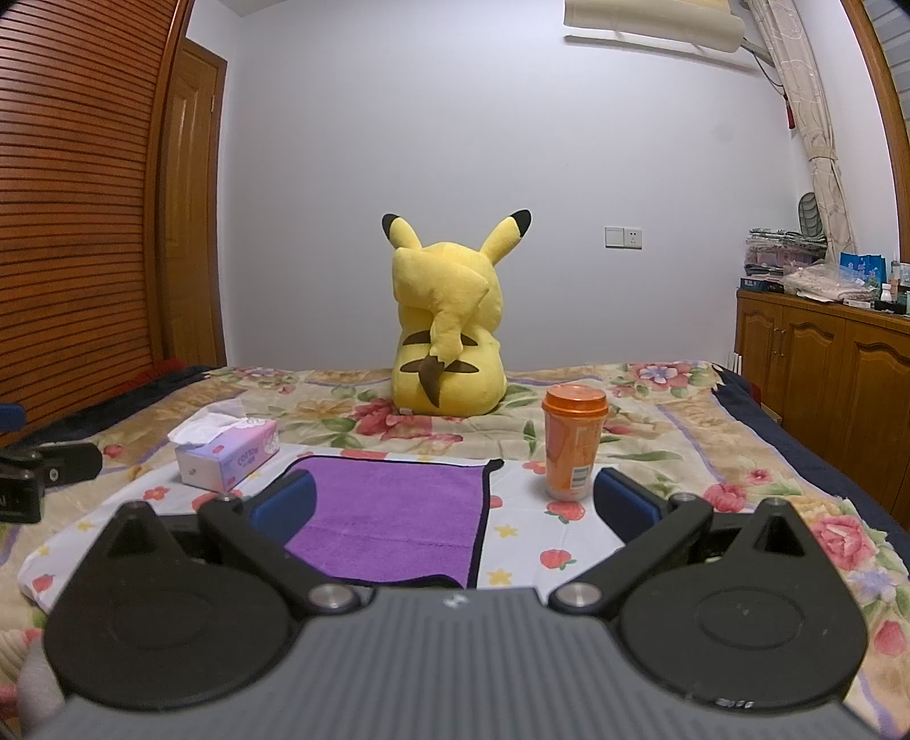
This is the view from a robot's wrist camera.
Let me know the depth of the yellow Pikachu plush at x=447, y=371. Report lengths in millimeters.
It's about 809 mm away.
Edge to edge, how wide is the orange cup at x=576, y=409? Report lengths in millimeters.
That'd be about 65 mm.
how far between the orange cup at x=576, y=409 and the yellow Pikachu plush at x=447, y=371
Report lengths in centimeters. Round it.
Roughly 38 cm.
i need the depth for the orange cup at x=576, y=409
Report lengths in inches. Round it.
I'd say 18 in.
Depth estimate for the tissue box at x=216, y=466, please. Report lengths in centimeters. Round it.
I'd say 48 cm.
